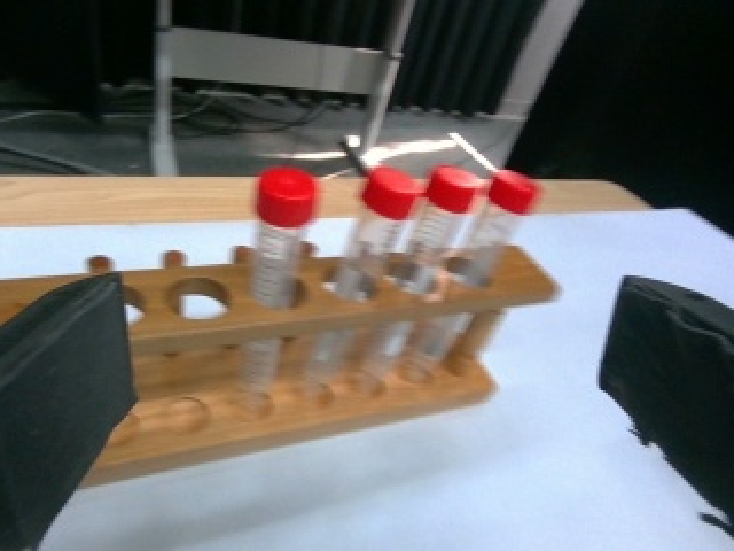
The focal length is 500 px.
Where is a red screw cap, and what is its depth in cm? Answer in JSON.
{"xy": [287, 184], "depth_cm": 16.1}
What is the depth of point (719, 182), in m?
1.123
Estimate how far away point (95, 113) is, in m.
1.447
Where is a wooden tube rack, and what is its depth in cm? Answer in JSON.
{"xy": [189, 425], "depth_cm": 21.7}
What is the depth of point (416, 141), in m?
2.117
